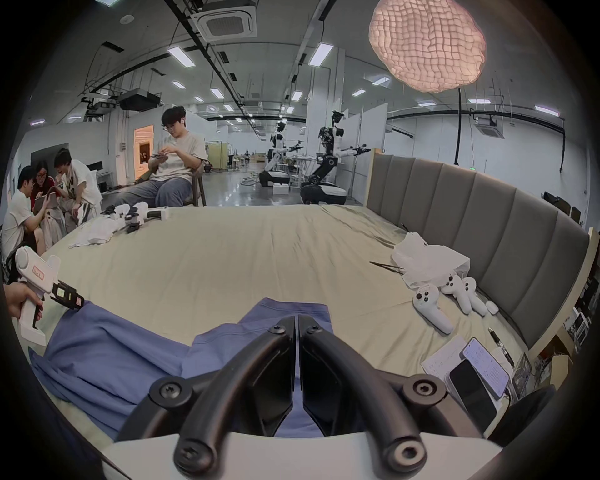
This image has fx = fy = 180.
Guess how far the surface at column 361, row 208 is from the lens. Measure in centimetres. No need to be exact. 100 centimetres
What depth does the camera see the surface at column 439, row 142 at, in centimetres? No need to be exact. 470 centimetres
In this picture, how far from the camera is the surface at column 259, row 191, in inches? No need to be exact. 138 inches
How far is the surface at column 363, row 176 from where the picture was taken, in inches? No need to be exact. 114 inches
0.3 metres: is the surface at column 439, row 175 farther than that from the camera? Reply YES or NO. YES
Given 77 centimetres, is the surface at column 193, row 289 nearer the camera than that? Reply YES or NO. YES
